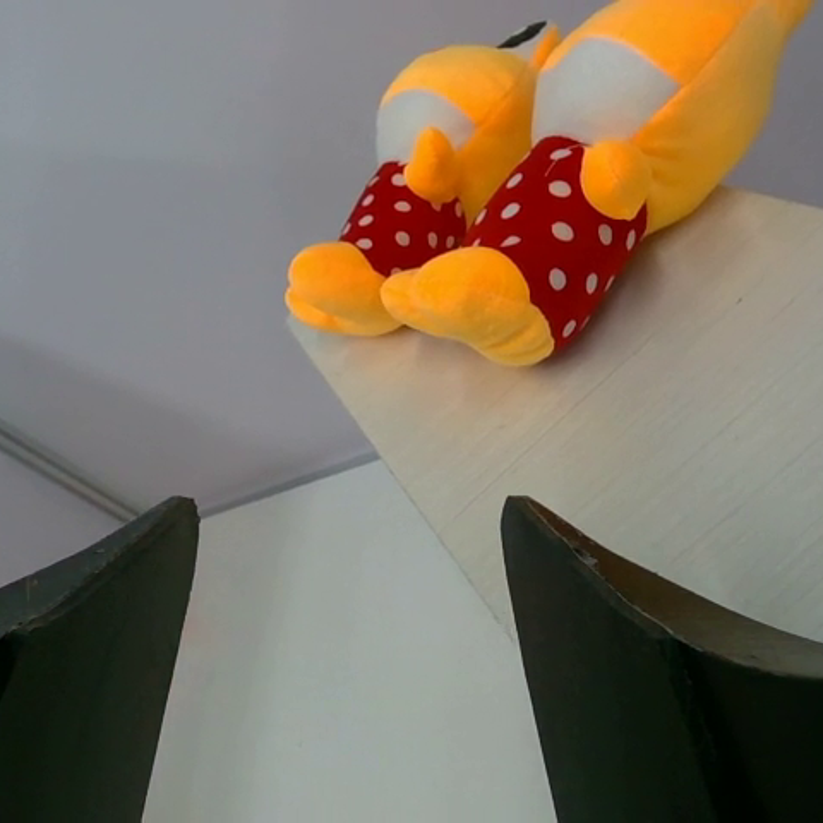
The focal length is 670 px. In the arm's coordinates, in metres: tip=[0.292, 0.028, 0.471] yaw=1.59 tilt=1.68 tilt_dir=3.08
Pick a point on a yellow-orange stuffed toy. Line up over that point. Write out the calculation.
Yellow-orange stuffed toy: pixel (657, 90)
Where the gripper would land: (562, 696)
Error right in the image ≈ 0.114 m
Error up in the image ≈ 0.164 m
Image right, in the arm's axes = (cos(yaw), sin(yaw)) = (cos(1.59), sin(1.59)) = (-0.019, 1.000)
Image up, in the arm's axes = (-sin(yaw), cos(yaw)) = (-1.000, -0.019)
Move = error right × image right + error up × image up = 0.114 × (-0.019, 1.000) + 0.164 × (-1.000, -0.019) = (-0.166, 0.111) m
Goal = tip + move = (0.292, 0.028) + (-0.166, 0.111) = (0.126, 0.139) m
Distance to move = √((-0.166)² + 0.111²) = 0.200 m
Already lined up (within 0.02 m)? 0.200 ≥ 0.02, so no
